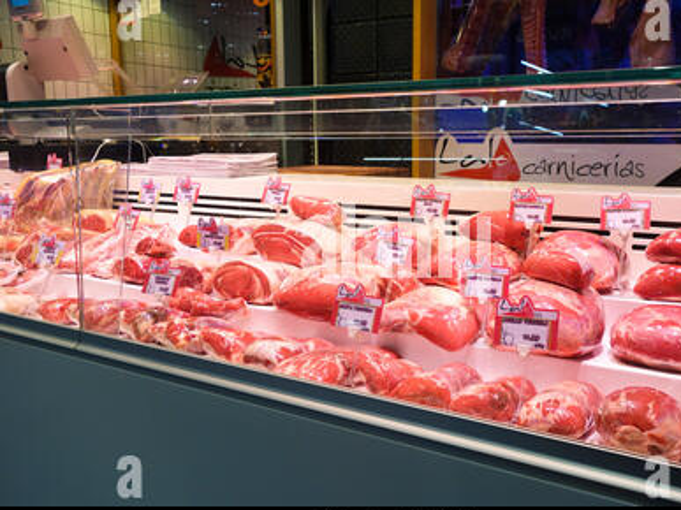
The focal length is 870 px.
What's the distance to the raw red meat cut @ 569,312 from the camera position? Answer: 145.4 cm
